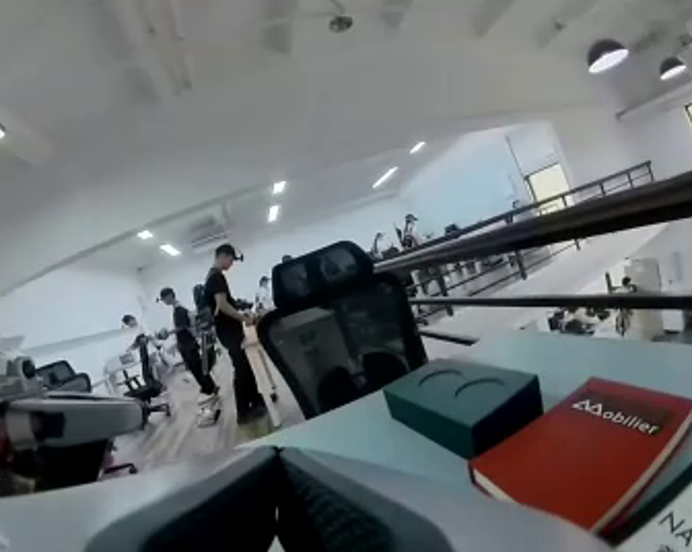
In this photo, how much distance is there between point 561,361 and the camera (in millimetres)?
591

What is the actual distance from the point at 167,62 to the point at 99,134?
1096 millimetres

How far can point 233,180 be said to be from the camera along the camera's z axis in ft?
9.42

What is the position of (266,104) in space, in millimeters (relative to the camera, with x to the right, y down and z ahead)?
(-780, -1850, 3021)

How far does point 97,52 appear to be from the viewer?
1.74m

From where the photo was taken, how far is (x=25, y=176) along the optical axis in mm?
2188

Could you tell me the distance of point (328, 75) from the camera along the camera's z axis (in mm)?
3263

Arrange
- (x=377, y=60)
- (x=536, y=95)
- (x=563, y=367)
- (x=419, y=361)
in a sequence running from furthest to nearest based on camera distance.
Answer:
1. (x=536, y=95)
2. (x=377, y=60)
3. (x=419, y=361)
4. (x=563, y=367)

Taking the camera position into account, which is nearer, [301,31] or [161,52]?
[161,52]

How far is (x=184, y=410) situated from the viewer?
11.299 ft

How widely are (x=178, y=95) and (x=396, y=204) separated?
142.36 inches

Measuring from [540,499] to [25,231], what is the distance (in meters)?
4.07

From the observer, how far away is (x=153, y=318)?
4186 mm

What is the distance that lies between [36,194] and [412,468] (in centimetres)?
395.6

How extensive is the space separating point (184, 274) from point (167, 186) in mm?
2087

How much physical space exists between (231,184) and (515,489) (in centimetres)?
310.3

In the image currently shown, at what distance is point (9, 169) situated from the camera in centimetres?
203.6

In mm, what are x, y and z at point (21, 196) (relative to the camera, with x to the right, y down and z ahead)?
(-3384, -945, 2172)

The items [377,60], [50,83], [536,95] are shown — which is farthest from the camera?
[536,95]

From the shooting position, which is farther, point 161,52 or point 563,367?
point 161,52

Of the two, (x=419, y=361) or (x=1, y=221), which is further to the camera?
(x=1, y=221)

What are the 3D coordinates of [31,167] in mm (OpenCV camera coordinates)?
(-3285, -1269, 2213)

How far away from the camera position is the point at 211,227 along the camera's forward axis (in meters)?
4.43
